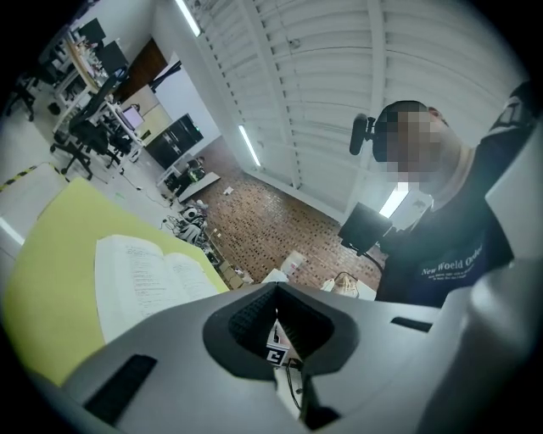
What's the depth to the spot at (170, 158), in meters? 6.19 meters
What's the depth to the spot at (264, 231), in meters? 3.13 meters
What's the depth to the spot at (259, 149), in meters? 3.61 meters
What's the depth to the spot at (299, 219), in meters? 3.06 meters
What's the depth to the spot at (221, 188), in meters? 4.49 meters
What's the depth to the spot at (281, 227), in meters? 3.07 meters
Depth reading at the spot at (274, 278), in meters? 2.22 meters
